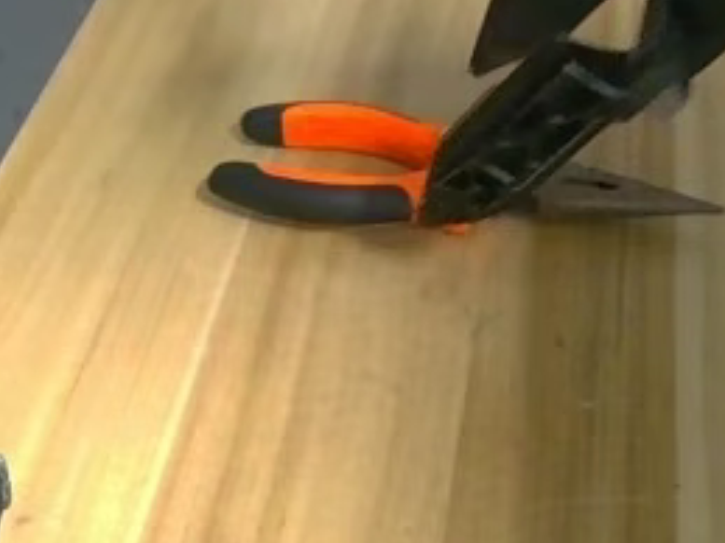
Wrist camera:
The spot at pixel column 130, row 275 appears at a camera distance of fourteen inches.
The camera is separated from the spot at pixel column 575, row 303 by thirteen inches.
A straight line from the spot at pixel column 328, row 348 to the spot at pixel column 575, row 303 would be three inches long.
